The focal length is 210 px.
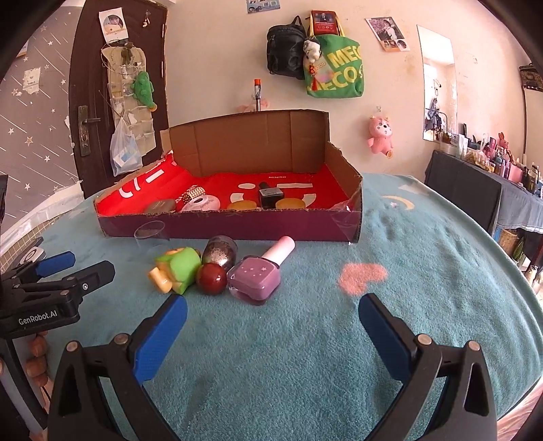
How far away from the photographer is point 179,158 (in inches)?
17.04

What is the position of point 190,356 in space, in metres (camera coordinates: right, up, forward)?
(-0.054, -0.079, 0.112)

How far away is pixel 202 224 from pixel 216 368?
0.149 meters

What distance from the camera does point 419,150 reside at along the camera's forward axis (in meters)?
1.019

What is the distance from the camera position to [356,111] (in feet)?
3.281

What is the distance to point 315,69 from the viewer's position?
0.783 metres

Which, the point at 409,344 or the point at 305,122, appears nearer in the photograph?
the point at 409,344

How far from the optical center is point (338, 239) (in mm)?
215

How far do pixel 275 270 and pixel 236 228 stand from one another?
77 mm

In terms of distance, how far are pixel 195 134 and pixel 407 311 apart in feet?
1.576

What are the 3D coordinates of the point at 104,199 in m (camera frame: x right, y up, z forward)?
(-0.256, 0.055, 0.237)

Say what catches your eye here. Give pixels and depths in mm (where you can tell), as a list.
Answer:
- dark door (92,73)
- cardboard box (230,226): 213 mm
- green-yellow toy (176,272): 146 mm
- purple nail polish bottle (259,274): 155 mm
- glittery bottle (221,252): 175 mm
- red ball (211,279): 154 mm

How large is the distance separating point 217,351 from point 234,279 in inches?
2.22

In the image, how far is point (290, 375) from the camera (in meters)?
0.102

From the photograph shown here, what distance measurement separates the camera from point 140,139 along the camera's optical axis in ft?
3.131

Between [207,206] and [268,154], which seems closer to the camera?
[207,206]

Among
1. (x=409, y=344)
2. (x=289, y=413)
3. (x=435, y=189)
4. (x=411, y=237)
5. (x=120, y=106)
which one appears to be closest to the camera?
(x=409, y=344)

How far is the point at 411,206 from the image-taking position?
0.291m
